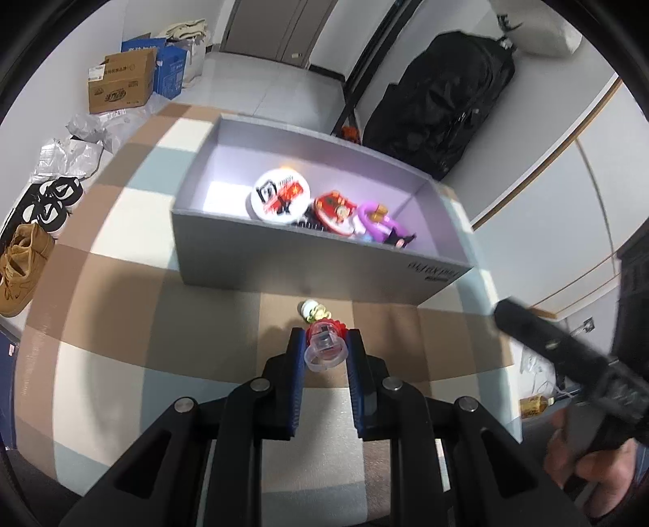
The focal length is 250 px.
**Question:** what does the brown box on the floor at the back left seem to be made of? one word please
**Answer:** cardboard

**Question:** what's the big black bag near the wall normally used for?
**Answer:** carrying your things around

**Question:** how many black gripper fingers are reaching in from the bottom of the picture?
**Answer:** two

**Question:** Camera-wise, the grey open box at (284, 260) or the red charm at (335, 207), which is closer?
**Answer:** the grey open box

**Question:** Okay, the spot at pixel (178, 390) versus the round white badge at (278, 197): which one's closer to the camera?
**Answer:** the spot at pixel (178, 390)

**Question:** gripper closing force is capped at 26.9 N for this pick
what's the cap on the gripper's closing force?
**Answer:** the closing force is capped at 26.9 N.

